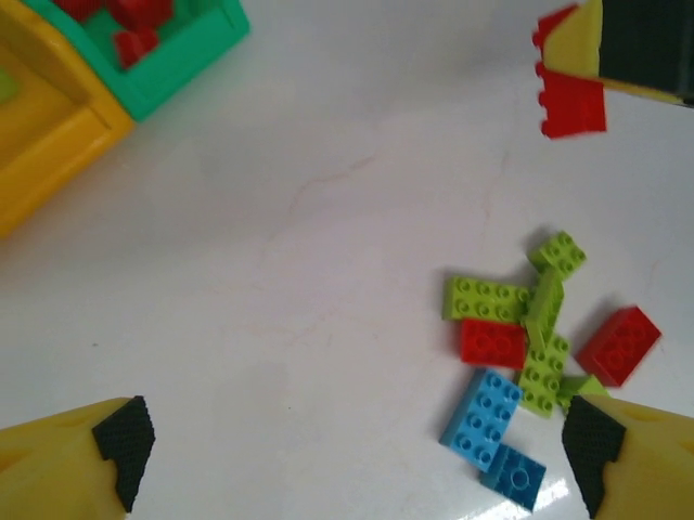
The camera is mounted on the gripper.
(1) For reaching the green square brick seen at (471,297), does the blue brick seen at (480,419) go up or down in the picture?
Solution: up
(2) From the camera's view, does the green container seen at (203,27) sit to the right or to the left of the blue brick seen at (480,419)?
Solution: left
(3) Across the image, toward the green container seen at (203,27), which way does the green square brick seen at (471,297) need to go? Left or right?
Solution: left
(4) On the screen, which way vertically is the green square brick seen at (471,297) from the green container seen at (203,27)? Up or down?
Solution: down
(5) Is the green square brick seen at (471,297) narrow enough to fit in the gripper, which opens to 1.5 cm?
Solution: no
